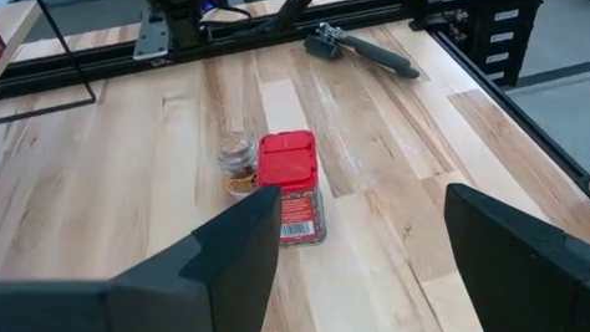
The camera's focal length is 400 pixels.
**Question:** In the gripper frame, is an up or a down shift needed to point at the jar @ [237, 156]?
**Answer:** down

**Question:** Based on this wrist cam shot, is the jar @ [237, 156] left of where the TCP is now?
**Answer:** yes

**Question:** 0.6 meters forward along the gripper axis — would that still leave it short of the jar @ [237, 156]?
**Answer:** no

